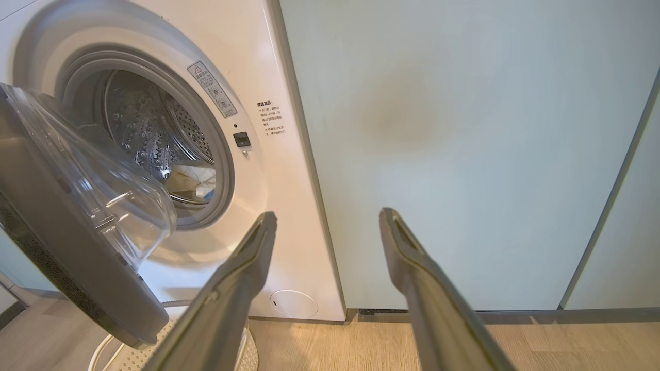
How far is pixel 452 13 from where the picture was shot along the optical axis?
0.25 metres

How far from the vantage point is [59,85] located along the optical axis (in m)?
0.37

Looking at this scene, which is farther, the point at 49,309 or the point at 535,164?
the point at 49,309

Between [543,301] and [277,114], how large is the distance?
1.971ft

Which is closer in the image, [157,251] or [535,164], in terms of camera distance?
[535,164]

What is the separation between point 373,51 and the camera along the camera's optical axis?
0.28 metres

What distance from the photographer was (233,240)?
1.684ft

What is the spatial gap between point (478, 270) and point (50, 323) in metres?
1.31

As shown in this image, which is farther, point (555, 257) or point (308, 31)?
point (555, 257)

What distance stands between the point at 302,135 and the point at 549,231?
1.355 feet

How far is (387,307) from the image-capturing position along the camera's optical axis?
0.53 meters

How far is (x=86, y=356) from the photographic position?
2.171 ft

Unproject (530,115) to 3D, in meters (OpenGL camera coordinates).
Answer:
(0.250, 0.088, -0.298)

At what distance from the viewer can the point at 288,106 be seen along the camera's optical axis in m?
0.33

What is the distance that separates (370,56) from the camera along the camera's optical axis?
0.28 m

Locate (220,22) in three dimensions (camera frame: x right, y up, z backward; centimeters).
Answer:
(-12.1, 18.7, -28.0)

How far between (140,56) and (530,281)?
0.73 m
